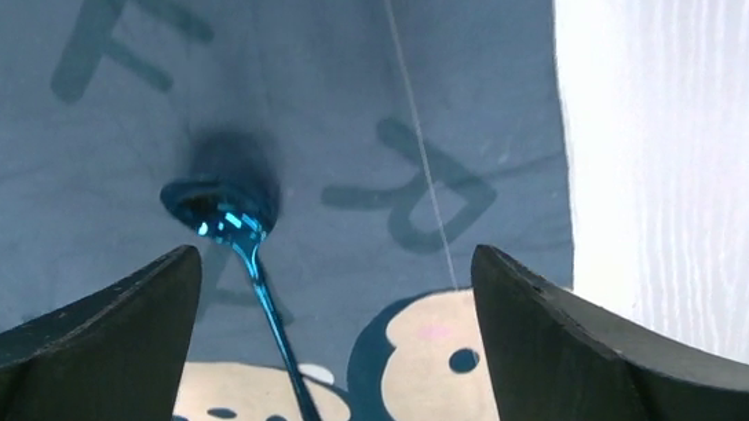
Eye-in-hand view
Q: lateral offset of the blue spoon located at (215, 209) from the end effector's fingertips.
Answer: Left: 4.3 cm
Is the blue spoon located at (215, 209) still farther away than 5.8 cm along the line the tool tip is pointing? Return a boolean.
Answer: False
